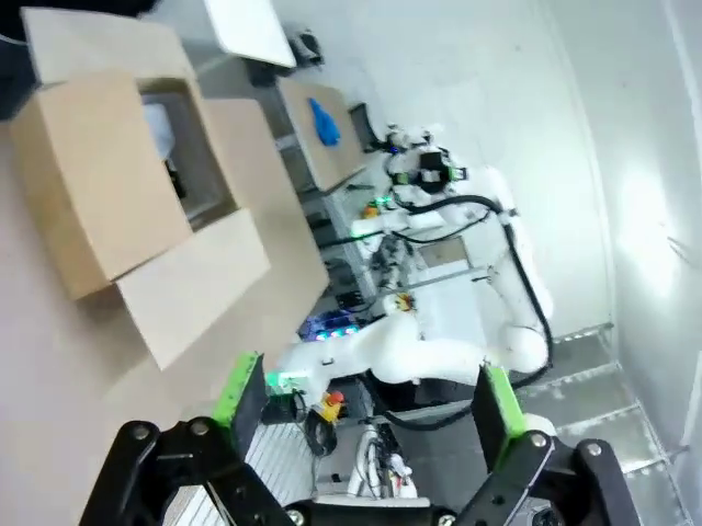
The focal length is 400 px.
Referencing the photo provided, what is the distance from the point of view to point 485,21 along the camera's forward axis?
2.716 meters

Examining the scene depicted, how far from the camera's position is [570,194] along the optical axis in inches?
120.93

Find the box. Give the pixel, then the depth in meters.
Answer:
(104, 176), 0.399 meters

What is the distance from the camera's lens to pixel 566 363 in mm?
3332

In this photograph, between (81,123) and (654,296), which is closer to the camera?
(81,123)

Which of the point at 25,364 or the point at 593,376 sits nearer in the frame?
the point at 25,364

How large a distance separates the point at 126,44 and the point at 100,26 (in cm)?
5.6

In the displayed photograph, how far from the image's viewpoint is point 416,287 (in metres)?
2.192

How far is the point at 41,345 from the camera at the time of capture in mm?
367

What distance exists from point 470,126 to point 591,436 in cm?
273.9

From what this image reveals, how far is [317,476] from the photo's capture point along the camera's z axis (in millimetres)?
1099

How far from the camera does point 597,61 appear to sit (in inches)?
85.48

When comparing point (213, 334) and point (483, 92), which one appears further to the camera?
point (483, 92)

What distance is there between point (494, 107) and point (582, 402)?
8.576 ft

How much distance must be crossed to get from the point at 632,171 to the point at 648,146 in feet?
1.231

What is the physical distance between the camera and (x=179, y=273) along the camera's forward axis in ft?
1.631

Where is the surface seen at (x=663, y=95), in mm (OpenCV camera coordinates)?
(1708, -949, 1540)

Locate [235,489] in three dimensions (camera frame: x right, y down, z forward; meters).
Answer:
(-0.027, 0.050, 0.079)
